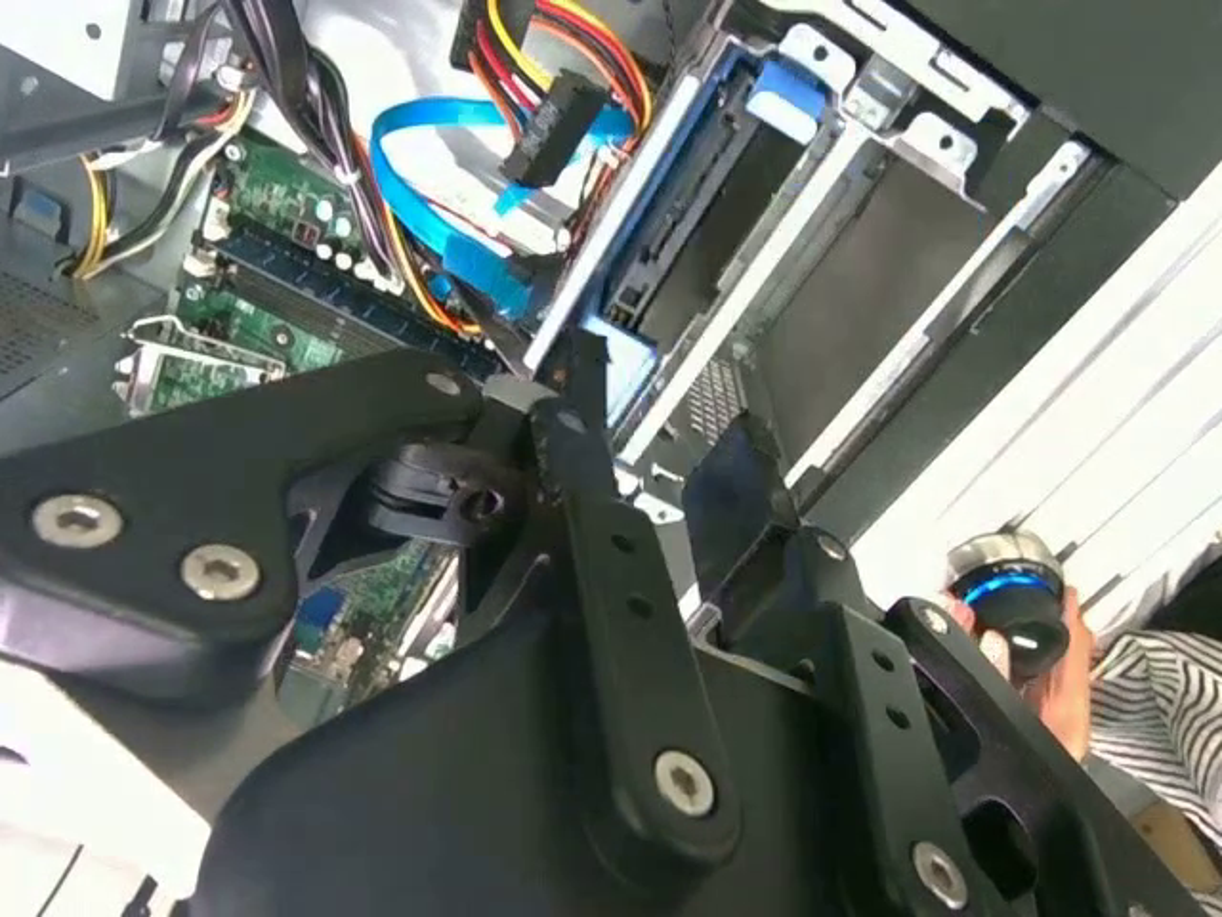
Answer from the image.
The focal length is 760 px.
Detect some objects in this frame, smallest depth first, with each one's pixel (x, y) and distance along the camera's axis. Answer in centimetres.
- black power connector: [554, 130]; 15.1 cm
- metal drive bracket: [888, 31]; 15.2 cm
- metal drive bracket: [802, 44]; 16.2 cm
- metal drive bracket: [946, 151]; 17.3 cm
- metal drive bracket: [942, 316]; 18.4 cm
- multicolored wire bundle: [205, 140]; 30.7 cm
- black ram module: [266, 270]; 31.3 cm
- green circuit board: [270, 186]; 32.5 cm
- green circuit board: [216, 314]; 35.3 cm
- green circuit board: [180, 383]; 37.7 cm
- green circuit board: [375, 595]; 44.6 cm

